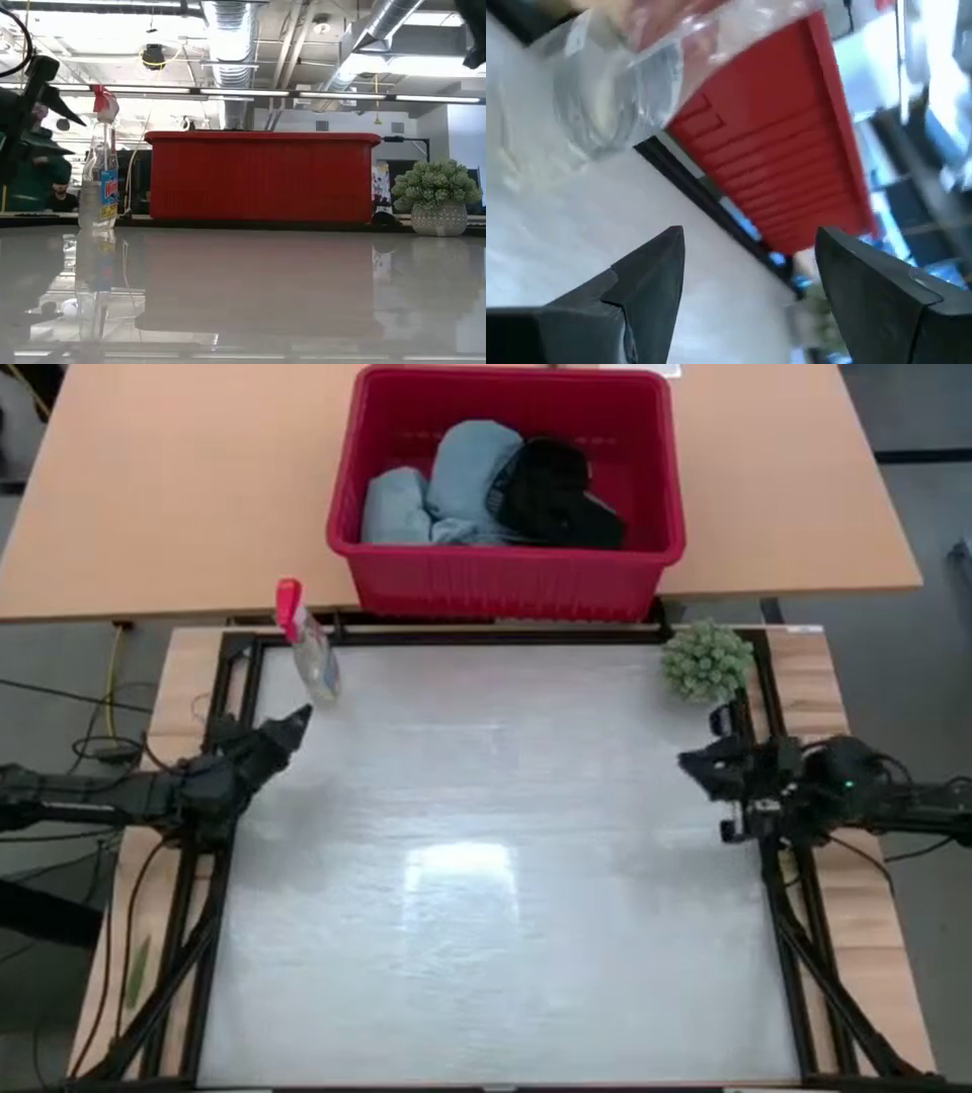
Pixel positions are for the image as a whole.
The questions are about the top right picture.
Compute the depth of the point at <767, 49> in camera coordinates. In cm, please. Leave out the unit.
32

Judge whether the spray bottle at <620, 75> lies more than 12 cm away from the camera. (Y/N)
Y

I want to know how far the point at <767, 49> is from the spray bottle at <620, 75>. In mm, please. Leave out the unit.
195

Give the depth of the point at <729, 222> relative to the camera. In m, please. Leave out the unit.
0.54

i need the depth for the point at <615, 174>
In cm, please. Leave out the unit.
31

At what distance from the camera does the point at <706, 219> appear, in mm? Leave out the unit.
482

